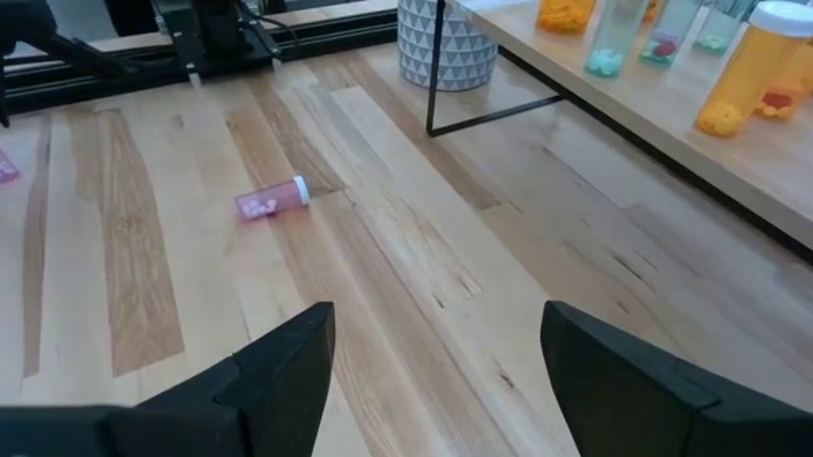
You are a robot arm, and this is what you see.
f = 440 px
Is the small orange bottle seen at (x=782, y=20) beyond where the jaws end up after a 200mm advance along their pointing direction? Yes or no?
No.
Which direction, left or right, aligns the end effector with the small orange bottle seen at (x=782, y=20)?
Right.
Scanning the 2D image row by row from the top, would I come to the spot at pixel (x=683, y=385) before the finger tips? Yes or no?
No.
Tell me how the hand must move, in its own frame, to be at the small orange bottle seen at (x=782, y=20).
Right by 162mm; up by 82mm; forward by 125mm.
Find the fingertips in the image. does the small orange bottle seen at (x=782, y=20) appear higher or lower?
Higher.
